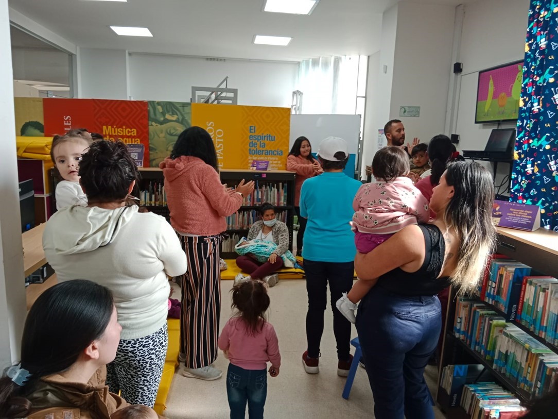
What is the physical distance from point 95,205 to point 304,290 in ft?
9.85

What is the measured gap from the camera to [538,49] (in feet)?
6.64

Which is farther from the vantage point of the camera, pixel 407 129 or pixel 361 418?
pixel 407 129

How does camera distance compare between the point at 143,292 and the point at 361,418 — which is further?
the point at 361,418

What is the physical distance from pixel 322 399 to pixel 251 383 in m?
0.74

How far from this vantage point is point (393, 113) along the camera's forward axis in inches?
202

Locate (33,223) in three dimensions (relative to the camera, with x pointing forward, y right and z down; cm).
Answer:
(270, -168, 10)

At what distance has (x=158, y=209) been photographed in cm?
480

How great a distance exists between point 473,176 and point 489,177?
0.22ft

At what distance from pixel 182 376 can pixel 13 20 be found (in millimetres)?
6056

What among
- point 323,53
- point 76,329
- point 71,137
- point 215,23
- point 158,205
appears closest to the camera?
point 76,329

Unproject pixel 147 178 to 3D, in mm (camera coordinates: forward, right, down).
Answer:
(4750, -1592, -374)

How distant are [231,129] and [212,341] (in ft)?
9.81

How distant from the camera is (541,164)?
2.03 metres

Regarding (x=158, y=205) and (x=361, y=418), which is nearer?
(x=361, y=418)

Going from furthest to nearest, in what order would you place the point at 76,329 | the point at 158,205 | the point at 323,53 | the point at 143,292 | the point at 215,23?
1. the point at 323,53
2. the point at 215,23
3. the point at 158,205
4. the point at 143,292
5. the point at 76,329

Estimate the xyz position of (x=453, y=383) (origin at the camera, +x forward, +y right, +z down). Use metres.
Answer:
(2.14, 0.95, 0.95)

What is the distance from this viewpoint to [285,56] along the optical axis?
877 centimetres

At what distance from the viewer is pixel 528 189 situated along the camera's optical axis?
212cm

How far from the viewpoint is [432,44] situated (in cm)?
504

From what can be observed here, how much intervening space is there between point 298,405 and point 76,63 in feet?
27.9

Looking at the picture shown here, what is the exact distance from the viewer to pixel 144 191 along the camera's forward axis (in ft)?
15.6

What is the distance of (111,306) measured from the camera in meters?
1.02
